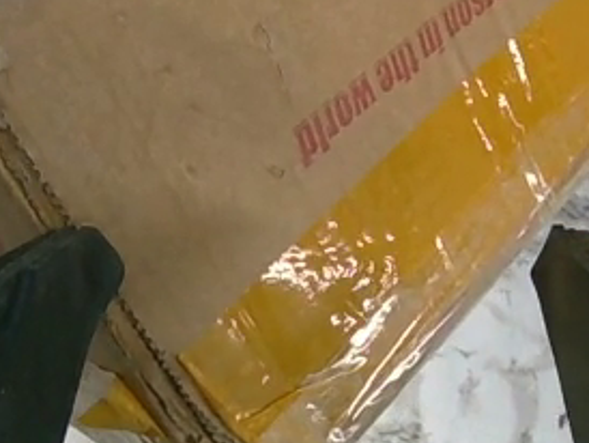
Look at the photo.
(1) what is distance of the spot at (553,69) to the camera
(Unit: cm)
Solution: 23.1
(2) What's the depth to the spot at (157,409)? (Unit: cm)
Solution: 17.2
(3) How far from the camera would you say the spot at (13,29) is? (Unit: cm)
Solution: 14.7
(4) Can you tell how far the spot at (486,125) is from the camera? (Unit: cm)
Solution: 21.6
(5) Say the depth of the spot at (478,13). (Unit: cm)
Solution: 21.2
(6) Tell me the distance between the camera and the spot at (166,416). (Unit: cm)
Solution: 17.2
(7) Give me the depth of the spot at (190,108). (Unit: cm)
Solution: 16.8
(8) So how far is the spot at (157,409) from the spot at (486,125)? (Unit: cm)
Solution: 10.8
